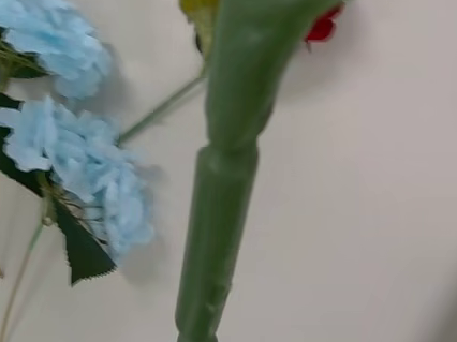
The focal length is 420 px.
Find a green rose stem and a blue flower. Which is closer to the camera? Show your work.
Green rose stem: at (263, 10), depth ≈ 5.4 cm
Blue flower: at (107, 188), depth ≈ 35.0 cm
Comparison: 5.4 < 35.0
Answer: green rose stem
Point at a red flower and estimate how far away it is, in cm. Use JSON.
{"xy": [325, 26], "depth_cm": 32.4}
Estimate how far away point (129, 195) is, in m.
0.365
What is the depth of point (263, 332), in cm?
36.7
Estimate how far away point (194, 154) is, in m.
0.391
